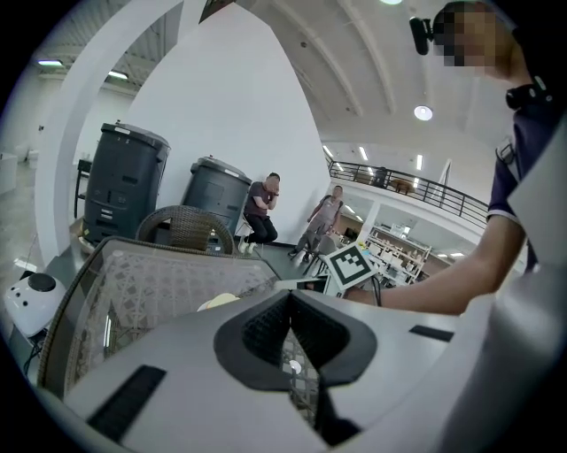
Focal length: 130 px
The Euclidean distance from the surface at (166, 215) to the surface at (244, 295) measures 69.9 centimetres.
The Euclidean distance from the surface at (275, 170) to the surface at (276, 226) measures 113.1 centimetres.
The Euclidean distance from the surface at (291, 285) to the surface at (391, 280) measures 415.3 centimetres.
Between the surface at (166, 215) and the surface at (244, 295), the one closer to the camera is the surface at (244, 295).
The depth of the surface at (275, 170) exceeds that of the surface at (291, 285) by 197.8 centimetres.
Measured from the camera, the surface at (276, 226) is 276.4 centimetres away.
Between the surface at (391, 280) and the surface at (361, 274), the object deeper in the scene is the surface at (391, 280).
